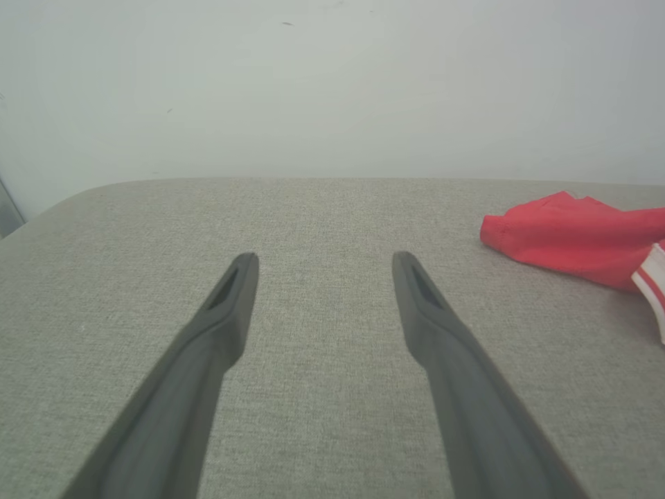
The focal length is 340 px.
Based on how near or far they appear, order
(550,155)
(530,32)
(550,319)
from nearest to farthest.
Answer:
(550,319) → (530,32) → (550,155)

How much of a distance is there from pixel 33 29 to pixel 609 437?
0.802m

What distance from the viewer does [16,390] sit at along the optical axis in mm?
192

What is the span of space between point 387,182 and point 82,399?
34.4 centimetres

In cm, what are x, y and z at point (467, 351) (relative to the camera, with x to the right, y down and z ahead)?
(2.7, 2.1, 6.9)

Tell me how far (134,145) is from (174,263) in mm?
431

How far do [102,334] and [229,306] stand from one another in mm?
192

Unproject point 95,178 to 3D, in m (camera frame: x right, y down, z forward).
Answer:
(-0.451, -0.135, 0.635)

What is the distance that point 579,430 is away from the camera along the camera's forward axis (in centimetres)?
16.3

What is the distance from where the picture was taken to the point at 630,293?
9.03 inches

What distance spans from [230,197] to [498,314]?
290 millimetres

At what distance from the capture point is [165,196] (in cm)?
38.8

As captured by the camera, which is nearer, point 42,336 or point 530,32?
point 42,336

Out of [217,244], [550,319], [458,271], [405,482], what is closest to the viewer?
[405,482]

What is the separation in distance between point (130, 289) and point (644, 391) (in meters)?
0.333

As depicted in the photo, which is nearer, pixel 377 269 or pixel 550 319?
pixel 550 319

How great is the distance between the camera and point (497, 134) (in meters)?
0.528

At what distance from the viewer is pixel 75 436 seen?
171mm

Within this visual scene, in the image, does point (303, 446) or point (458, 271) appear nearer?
point (303, 446)

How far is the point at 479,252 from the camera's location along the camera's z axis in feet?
0.888

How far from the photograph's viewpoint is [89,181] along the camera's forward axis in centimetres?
64.0

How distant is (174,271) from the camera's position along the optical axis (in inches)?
10.50

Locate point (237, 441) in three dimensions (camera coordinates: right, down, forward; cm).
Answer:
(-4.7, 9.4, 16.7)
